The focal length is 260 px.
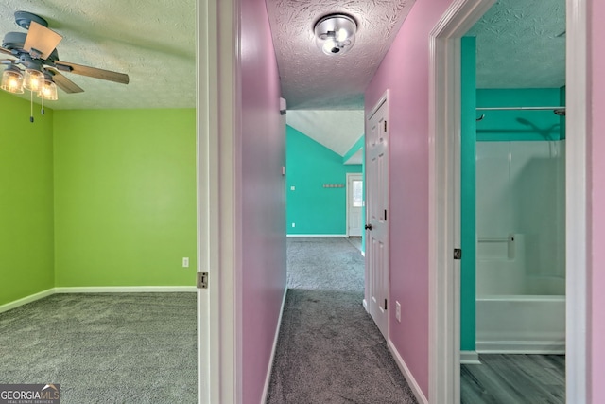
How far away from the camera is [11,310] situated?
276 cm

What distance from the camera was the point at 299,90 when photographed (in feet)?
9.71

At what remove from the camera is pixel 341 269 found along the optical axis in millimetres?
4543

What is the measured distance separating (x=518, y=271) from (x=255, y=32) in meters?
3.13

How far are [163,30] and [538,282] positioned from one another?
3.90m

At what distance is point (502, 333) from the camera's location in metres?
2.07

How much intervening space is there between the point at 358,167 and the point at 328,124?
2.90m

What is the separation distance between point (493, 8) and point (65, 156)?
4.43 meters

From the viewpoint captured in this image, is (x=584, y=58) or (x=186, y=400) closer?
(x=584, y=58)

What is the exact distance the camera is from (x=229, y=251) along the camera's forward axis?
877 millimetres

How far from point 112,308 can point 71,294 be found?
896mm

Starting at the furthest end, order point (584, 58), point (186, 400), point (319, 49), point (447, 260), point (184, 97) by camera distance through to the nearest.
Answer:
point (184, 97), point (319, 49), point (186, 400), point (447, 260), point (584, 58)

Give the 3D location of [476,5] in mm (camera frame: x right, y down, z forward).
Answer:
(717, -809, 1083)

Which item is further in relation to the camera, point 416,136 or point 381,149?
point 381,149

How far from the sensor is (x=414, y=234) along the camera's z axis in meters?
1.60

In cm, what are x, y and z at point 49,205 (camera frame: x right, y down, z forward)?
(-309, 5, 321)

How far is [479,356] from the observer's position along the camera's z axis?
80.0 inches

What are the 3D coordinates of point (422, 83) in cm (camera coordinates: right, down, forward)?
(68, -68, 151)

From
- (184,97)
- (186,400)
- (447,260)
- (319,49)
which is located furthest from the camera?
(184,97)

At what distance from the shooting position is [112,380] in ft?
5.67

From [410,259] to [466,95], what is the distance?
1221 mm

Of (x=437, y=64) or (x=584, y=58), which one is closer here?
(x=584, y=58)

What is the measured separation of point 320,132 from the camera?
7.54 meters
